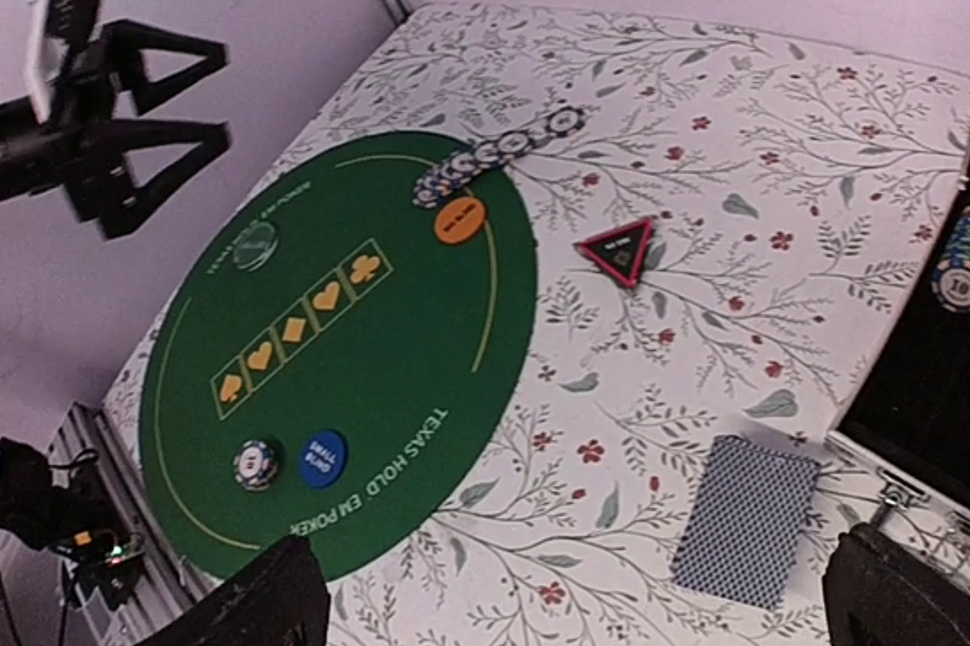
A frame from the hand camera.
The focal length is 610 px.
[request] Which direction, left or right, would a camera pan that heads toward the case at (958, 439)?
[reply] right
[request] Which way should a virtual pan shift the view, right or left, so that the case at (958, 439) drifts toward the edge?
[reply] left
